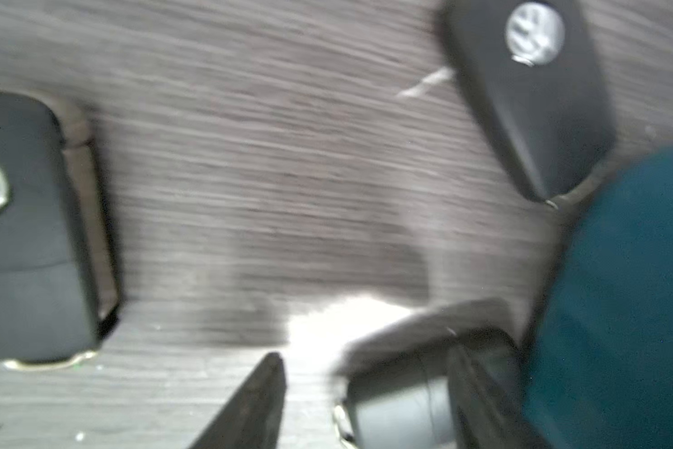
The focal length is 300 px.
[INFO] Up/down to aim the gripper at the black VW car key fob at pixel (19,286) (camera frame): up
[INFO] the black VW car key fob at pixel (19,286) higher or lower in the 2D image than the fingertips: higher
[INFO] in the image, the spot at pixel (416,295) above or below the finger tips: above
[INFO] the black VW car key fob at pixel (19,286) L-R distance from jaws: left 8.0 cm
